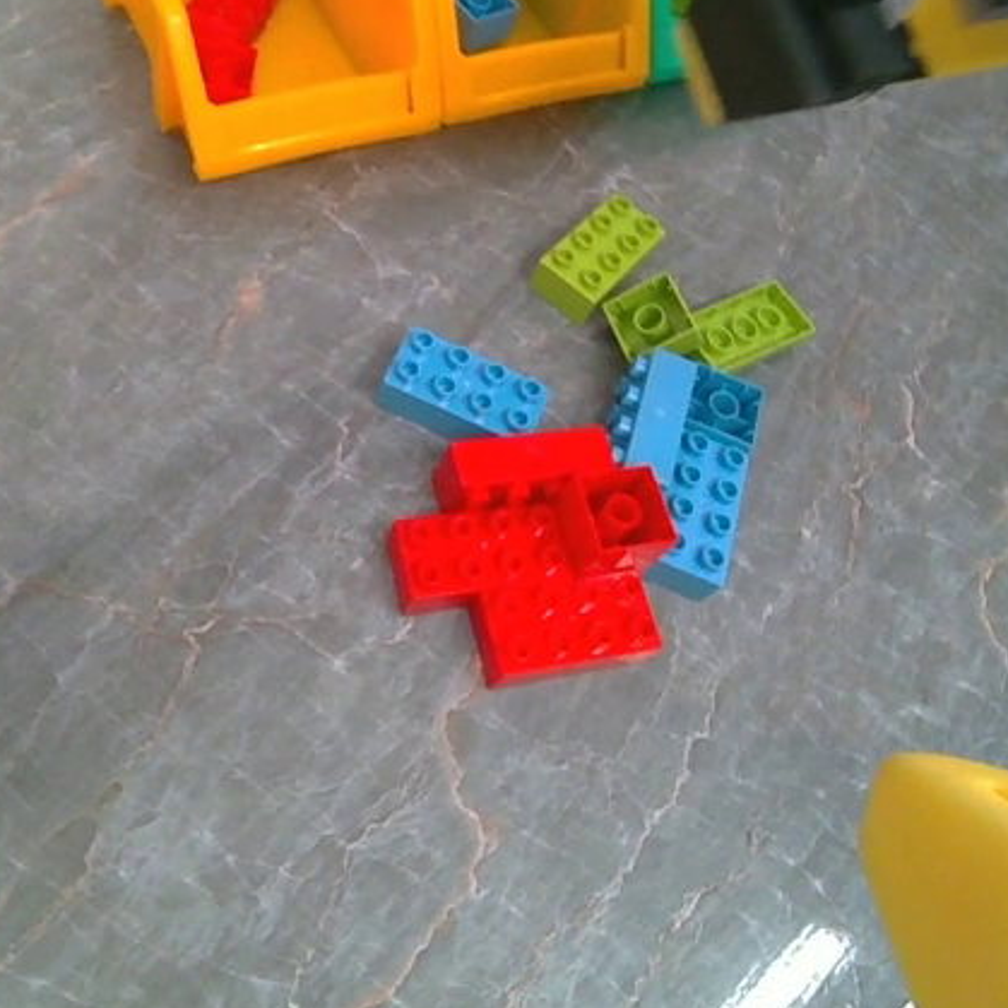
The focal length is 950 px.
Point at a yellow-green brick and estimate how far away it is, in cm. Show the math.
Position in the image: (614, 239)
Edges: (571, 231), (621, 280)
Span in pixels = √((621 - 571)² + (280 - 231)²) = 70 px
Physical span ≈ 3.2 cm
Depth = focal length · physical span / span in pixels = 950 · 3.2 / 70 = 43.4 cm
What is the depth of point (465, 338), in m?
0.422
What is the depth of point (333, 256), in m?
0.431
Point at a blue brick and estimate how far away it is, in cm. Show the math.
Position in the image: (443, 383)
Edges: (393, 363), (533, 427)
Span in pixels = √((533 - 393)² + (427 - 363)²) = 154 px
Physical span ≈ 6.1 cm
Depth = focal length · physical span / span in pixels = 950 · 6.1 / 154 = 37.6 cm
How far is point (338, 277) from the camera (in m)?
0.426
